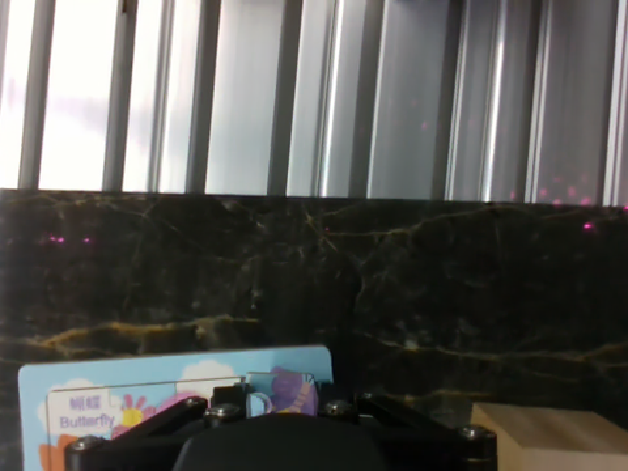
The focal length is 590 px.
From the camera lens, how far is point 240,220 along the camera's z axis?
282 millimetres

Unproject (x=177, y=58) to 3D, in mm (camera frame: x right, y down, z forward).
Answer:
(-66, -86, 283)

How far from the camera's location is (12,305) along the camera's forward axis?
277 mm

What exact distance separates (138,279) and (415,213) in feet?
0.448

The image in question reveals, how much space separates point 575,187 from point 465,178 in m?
0.053

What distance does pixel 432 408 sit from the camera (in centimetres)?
28.6

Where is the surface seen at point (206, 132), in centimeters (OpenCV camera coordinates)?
(-5.2, -5.0, 28.3)

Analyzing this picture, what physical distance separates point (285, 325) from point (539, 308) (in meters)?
0.122

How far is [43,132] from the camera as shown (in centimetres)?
27.9

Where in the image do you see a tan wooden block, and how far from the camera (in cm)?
(569, 437), 24.4 cm

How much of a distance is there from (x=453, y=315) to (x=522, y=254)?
0.044m

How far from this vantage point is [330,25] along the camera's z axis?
0.287m

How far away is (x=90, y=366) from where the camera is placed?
0.274m

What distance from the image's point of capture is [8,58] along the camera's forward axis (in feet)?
0.915

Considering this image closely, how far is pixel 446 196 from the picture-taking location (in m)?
0.288
